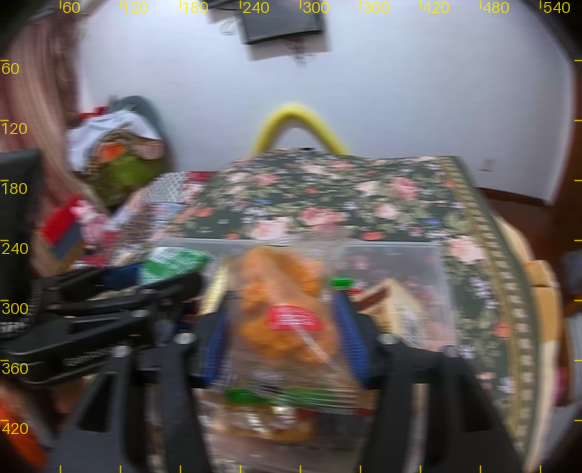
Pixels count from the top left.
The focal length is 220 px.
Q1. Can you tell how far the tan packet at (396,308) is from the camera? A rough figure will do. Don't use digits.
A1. one hundred eight millimetres

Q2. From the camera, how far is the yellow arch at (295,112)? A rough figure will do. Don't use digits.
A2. one thousand seventy-nine millimetres

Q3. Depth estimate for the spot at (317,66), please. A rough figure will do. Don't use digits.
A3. eight hundred eighty millimetres

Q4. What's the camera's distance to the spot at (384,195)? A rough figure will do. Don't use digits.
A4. three hundred forty-two millimetres

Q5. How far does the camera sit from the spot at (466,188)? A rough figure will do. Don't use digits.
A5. two hundred ninety-five millimetres

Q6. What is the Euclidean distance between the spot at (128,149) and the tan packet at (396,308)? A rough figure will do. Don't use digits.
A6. one thousand five hundred sixty millimetres

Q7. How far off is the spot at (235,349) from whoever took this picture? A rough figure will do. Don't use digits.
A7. eighty-seven millimetres

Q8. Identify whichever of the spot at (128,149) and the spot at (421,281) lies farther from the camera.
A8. the spot at (128,149)

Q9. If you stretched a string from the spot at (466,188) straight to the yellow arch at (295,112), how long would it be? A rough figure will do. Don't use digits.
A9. one thousand twenty-four millimetres

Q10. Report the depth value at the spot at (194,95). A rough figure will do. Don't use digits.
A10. one thousand ninety millimetres

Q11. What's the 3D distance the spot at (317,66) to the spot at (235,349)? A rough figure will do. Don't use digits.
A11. one thousand two hundred forty-five millimetres

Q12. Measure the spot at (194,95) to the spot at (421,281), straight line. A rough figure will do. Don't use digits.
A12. one thousand four hundred seventy-seven millimetres

